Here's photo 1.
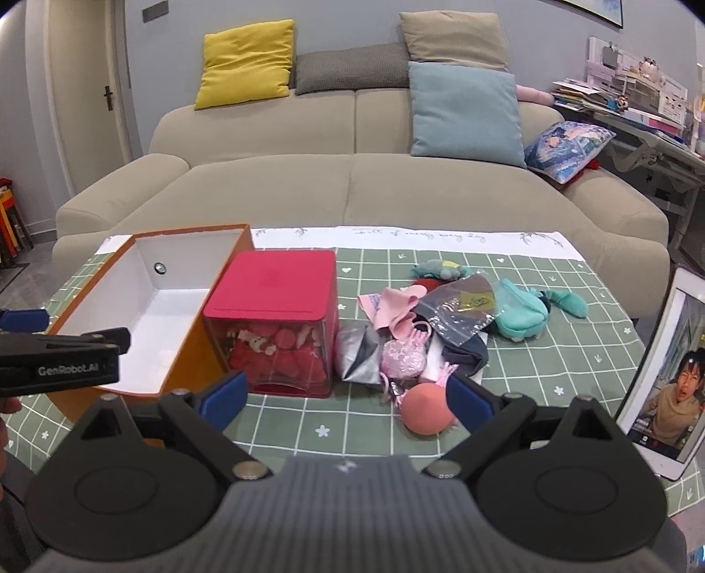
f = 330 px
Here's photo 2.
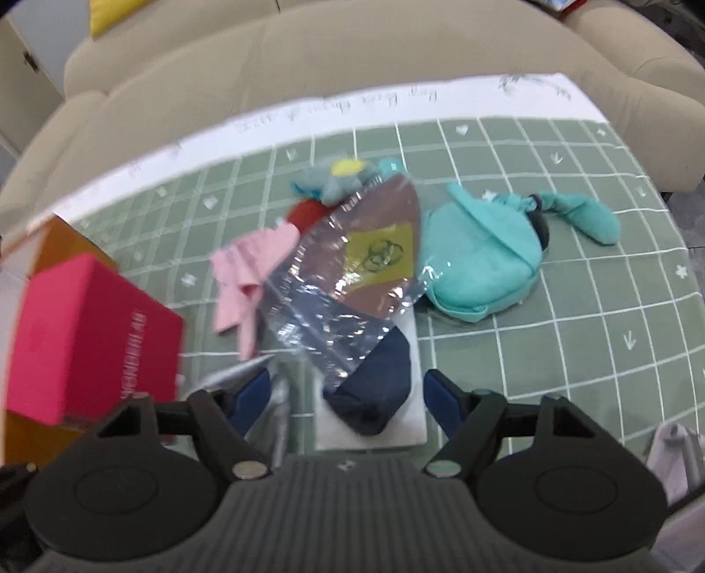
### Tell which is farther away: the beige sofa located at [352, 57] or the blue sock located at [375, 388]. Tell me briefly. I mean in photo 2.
The beige sofa, by depth.

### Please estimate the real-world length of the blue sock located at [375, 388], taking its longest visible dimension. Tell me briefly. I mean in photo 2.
About 2.3in.

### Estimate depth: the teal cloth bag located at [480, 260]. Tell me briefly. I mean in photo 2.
Maybe 8.3in.

